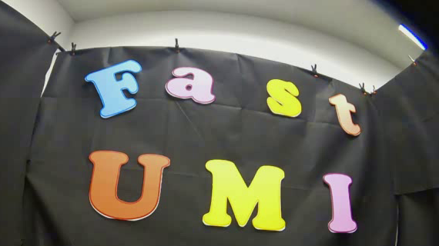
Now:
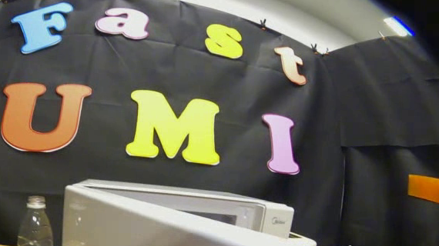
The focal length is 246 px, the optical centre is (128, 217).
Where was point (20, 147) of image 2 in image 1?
[108, 215]
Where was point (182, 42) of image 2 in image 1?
[246, 104]
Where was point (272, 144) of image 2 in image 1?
[332, 205]
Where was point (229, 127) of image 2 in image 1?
[293, 191]
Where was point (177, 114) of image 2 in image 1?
[247, 183]
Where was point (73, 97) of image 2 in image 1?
[154, 167]
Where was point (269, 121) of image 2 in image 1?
[330, 182]
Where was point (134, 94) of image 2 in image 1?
[208, 164]
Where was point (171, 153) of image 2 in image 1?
[242, 222]
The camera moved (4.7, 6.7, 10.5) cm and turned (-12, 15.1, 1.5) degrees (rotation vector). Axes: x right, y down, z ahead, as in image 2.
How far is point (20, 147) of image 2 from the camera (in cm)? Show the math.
Same point in image 1: (108, 215)
Lens distortion: too large to triangulate
Depth by eye ≈ 72.0 cm
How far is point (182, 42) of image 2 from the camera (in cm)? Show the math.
Same point in image 1: (246, 104)
Lens distortion: too large to triangulate
Depth by eye ≈ 74.9 cm
